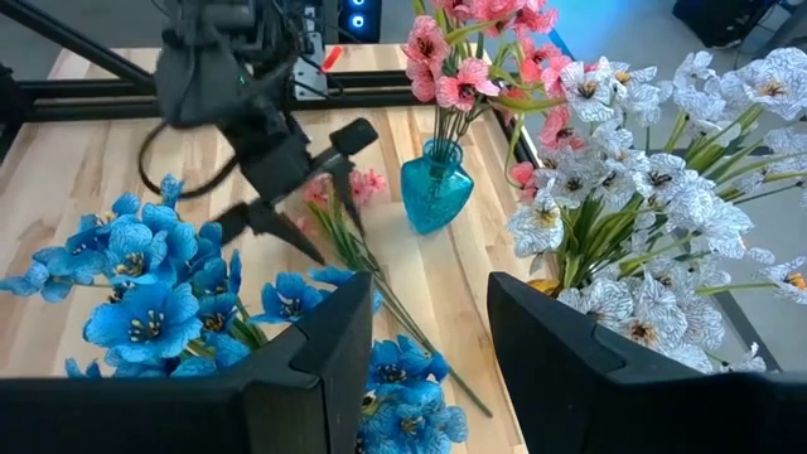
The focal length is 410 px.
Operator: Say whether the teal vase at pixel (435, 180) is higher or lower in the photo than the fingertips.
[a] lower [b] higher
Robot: b
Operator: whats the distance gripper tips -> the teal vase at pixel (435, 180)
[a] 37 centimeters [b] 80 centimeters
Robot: a
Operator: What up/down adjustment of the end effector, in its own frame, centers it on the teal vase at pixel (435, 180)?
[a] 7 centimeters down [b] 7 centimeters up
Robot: a
